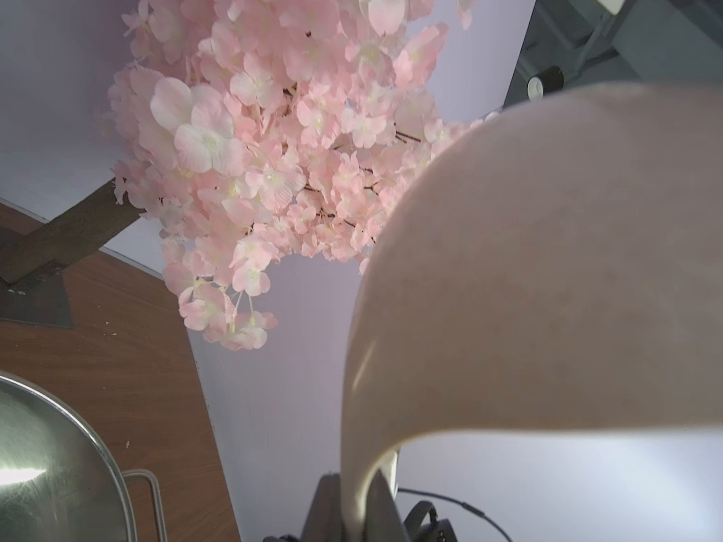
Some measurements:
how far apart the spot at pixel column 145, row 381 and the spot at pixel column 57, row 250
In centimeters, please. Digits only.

27.3

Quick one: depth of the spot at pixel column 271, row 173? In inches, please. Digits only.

9.0

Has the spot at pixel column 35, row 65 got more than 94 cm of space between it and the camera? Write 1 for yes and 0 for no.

0

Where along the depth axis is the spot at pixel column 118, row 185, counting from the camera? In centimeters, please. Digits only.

36.9

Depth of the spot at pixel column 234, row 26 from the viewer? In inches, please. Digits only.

9.5

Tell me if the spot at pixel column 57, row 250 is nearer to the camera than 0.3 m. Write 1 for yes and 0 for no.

0

